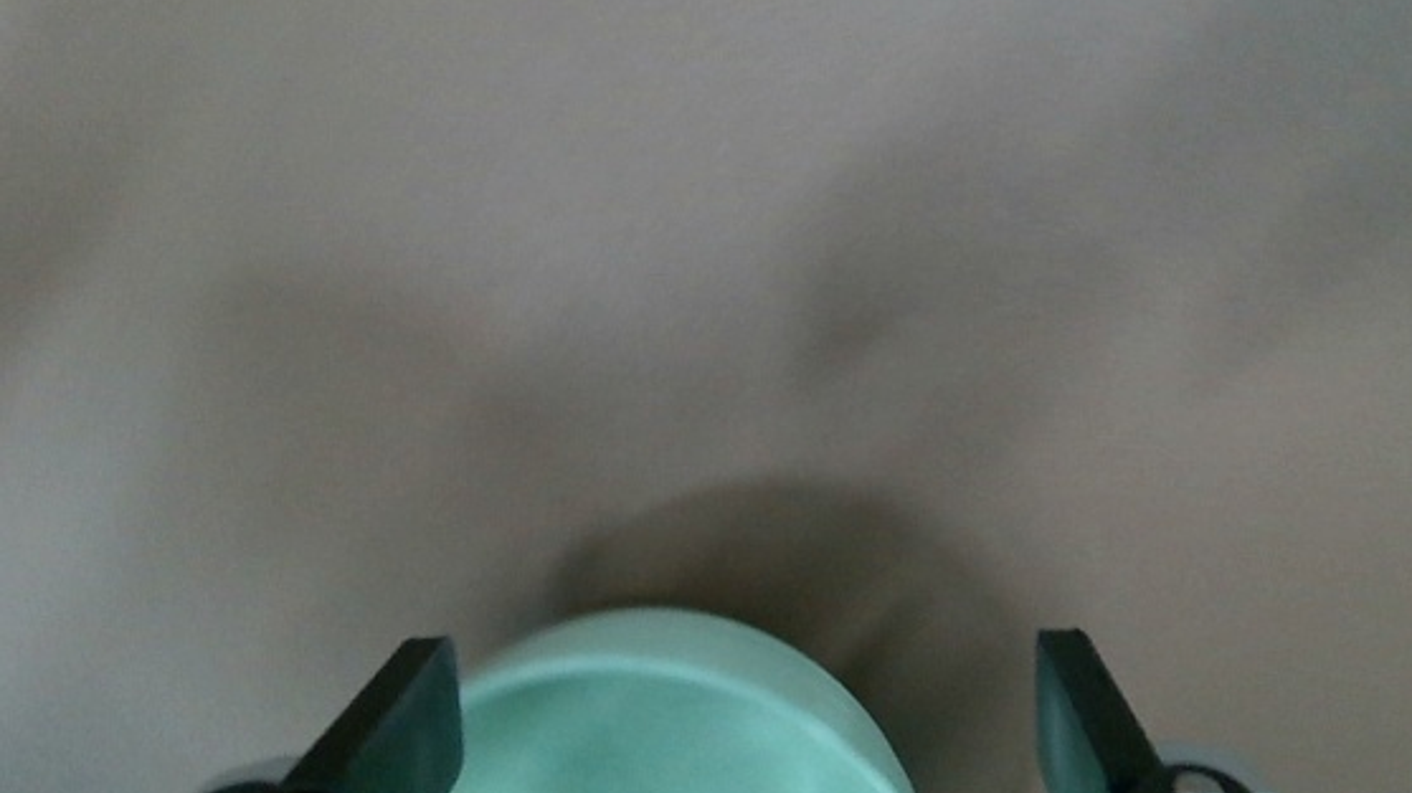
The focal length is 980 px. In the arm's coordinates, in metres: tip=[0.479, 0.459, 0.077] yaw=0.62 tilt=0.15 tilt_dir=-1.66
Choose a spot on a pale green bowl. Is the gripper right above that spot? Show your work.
Pale green bowl: pixel (655, 751)
Going straight down, the gripper lands at: (802, 455)
Gap right in the image: about -0.039 m
Gap up in the image: about -0.080 m
Image right, in the arm's axes = (cos(yaw), sin(yaw)) = (cos(0.62), sin(0.62)) = (0.814, 0.581)
Image up, in the arm's axes = (-sin(yaw), cos(yaw)) = (-0.581, 0.814)
Move = gap right * image right + gap up * image up = -0.039 * (0.814, 0.581) + (-0.080) * (-0.581, 0.814) = (0.015, -0.088) m
Goal = tip + move = (0.479, 0.459) + (0.015, -0.088) = (0.494, 0.371) m
Length of the move = sqrt(0.015^2 + (-0.088)^2) = 0.089 m
Lined up (within 0.02 m)? 0.089 >= 0.02, so no
